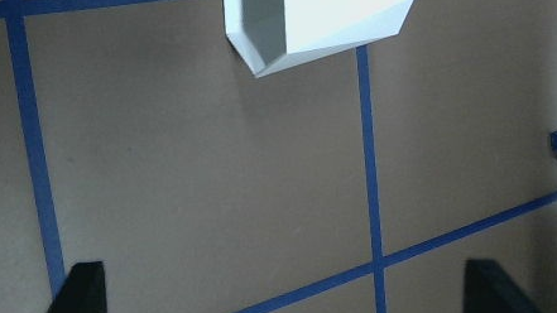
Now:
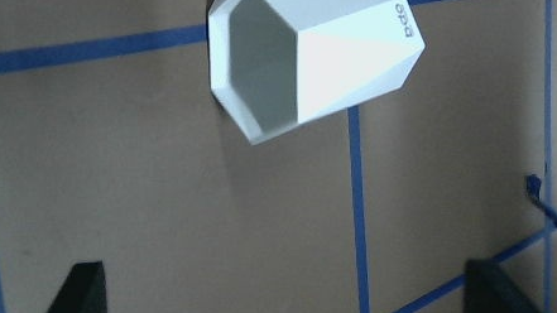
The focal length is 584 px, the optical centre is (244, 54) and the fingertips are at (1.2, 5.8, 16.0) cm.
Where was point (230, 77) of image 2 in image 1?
[242, 23]
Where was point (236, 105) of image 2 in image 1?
[246, 46]
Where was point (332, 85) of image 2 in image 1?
[321, 24]
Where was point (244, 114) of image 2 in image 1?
[252, 53]
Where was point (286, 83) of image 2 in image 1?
[278, 21]
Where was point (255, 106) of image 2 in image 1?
[260, 46]
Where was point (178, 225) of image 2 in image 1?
[198, 148]
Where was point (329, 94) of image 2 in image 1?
[318, 30]
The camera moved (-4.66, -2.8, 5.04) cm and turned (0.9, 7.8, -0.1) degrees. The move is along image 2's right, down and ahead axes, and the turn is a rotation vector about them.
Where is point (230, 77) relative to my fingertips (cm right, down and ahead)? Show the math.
Same point in image 1: (242, 23)
Lens distortion: small
With the camera's turn undone = (242, 23) rotated by (-0.9, -7.8, 0.1) degrees = (162, 32)
Parallax in x = 162 - 230 = -68 px
Pixels from centre = 162 - 244 = -82 px
Depth = (focal length * move right - pixels from centre * move ahead) / parallax = (584 * (-4.66) - (-82) * 5.04) / (-68) = (-2721.44 - (-413.28)) / (-68) = -2308.16 / (-68) = 33.9 cm
Right of the camera = (x - centre x) * depth / focal length = (230 - 244) * 33.9 / 584 = -0.8 cm
Down from the camera = (y - centre y) * depth / focal length = (77 - 54) * 33.9 / 584 = 1.3 cm
From the fingertips = (right, down, depth) - fingertips = (-0.8, 1.3, 33.9) - (1.2, 5.8, 16.0) = (-2.0, -4.5, 17.9) cm
Would the fingertips close on that exact spot? no
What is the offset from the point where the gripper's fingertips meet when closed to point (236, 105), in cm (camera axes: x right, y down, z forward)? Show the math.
Same point in image 1: (246, 46)
Lens distortion: small
With the camera's turn undone = (246, 46) rotated by (-0.9, -7.8, 0.1) degrees = (166, 55)
Parallax in x = 166 - 236 = -70 px
Pixels from centre = 166 - 244 = -78 px
Depth = (focal length * move right - pixels from centre * move ahead) / parallax = (584 * (-4.66) - (-78) * 5.04) / (-70) = (-2721.44 - (-393.12)) / (-70) = -2328.32 / (-70) = 33.3 cm
Right of the camera = (x - centre x) * depth / focal length = (236 - 244) * 33.3 / 584 = -0.5 cm
Down from the camera = (y - centre y) * depth / focal length = (105 - 54) * 33.3 / 584 = 2.9 cm
From the fingertips = (right, down, depth) - fingertips = (-0.5, 2.9, 33.3) - (1.2, 5.8, 16.0) = (-1.7, -2.9, 17.3) cm
Would the fingertips close on that exact spot? no
